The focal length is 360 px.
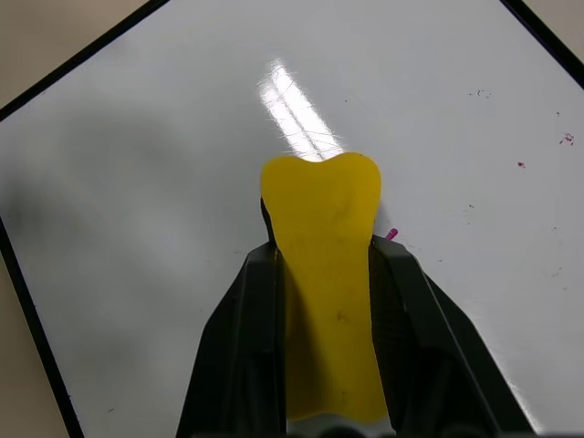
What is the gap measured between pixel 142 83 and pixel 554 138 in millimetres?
144

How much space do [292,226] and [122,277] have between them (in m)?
0.069

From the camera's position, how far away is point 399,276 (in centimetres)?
7.6

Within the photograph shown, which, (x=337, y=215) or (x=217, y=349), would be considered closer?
(x=217, y=349)

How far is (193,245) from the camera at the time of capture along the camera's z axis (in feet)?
0.405

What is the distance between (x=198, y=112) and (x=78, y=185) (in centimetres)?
5.3

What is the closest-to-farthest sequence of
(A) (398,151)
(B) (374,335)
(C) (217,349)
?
(C) (217,349) < (B) (374,335) < (A) (398,151)

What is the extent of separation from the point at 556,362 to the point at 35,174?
18.8 cm

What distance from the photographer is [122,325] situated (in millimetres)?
123

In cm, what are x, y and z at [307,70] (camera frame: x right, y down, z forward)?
(0.7, -5.3, 12.8)

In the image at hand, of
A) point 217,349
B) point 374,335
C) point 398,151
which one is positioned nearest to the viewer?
point 217,349

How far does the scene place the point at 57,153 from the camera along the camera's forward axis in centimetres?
13.8

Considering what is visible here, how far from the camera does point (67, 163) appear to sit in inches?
5.39

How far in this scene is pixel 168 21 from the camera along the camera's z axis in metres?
0.139

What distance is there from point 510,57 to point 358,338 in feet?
0.343

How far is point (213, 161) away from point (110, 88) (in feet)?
0.175

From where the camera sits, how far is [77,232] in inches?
5.18

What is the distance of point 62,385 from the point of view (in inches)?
4.86

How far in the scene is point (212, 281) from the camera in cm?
12.0

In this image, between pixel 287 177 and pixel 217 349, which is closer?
pixel 217 349

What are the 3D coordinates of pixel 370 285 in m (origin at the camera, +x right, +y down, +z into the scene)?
(0.021, 0.016, 0.090)

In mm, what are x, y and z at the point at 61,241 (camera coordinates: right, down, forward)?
(-84, 8, 132)

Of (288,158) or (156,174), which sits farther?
(156,174)
